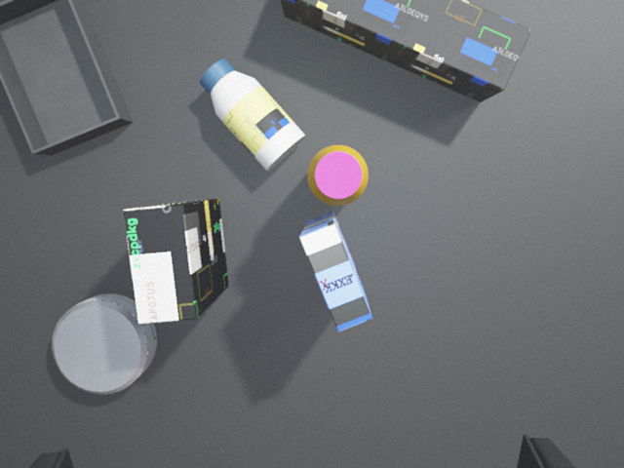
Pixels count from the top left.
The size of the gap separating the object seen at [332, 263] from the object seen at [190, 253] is 7.8cm.
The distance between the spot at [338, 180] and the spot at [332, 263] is 5.3cm.
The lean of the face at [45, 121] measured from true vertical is 89°.
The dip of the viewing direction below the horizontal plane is 84°.
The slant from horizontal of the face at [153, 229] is 0°.
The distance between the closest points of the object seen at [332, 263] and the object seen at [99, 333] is 16.7cm.
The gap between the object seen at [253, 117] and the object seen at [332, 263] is 5.6cm.
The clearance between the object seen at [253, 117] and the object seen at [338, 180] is 2.2cm.
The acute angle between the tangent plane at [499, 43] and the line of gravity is 90°.
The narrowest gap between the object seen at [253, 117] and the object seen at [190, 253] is 5.0cm.
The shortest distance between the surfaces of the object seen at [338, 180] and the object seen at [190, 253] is 8.5cm.
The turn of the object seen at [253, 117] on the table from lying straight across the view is 48°.
